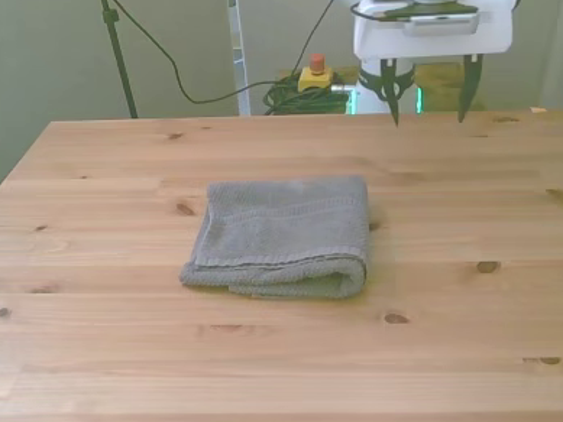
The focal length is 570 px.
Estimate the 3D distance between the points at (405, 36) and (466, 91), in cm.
11.3
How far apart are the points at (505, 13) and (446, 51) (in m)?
0.081
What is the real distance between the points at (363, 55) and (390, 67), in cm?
3.9
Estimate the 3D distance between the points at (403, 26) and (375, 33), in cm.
3.5
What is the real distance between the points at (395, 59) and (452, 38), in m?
0.074
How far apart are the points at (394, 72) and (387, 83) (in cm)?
1.6
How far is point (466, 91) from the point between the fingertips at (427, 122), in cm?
6.7
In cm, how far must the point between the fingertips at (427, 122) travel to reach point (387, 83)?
8.5
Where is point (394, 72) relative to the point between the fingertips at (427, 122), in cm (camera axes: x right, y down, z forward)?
-5.2, -6.1, -4.1
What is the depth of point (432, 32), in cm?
70.3
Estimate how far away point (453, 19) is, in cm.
69.7
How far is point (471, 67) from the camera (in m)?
0.728
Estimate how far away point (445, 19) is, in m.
0.697
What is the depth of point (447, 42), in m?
0.707
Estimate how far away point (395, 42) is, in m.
0.711
